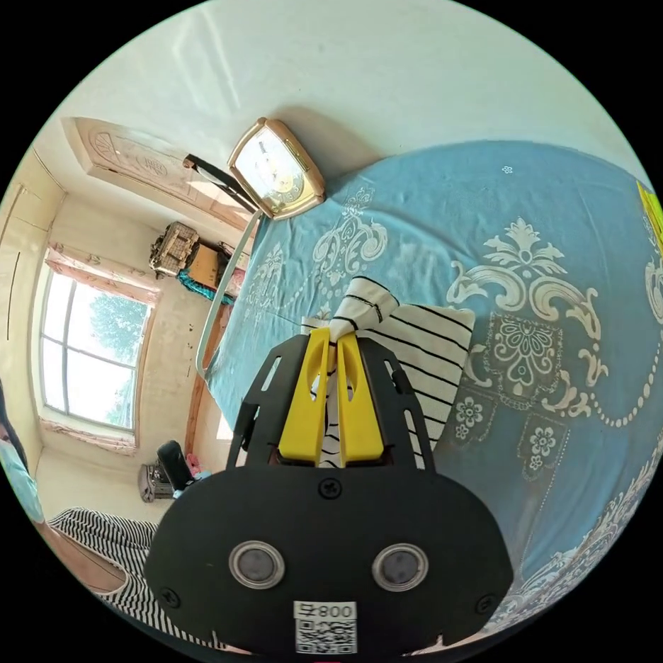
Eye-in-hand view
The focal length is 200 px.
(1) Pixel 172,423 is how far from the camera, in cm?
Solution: 326.3 centimeters
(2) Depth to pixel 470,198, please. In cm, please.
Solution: 35.4 centimeters
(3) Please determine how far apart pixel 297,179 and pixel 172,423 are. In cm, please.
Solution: 501.4 centimeters
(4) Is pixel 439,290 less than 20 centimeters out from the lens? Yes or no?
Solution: no
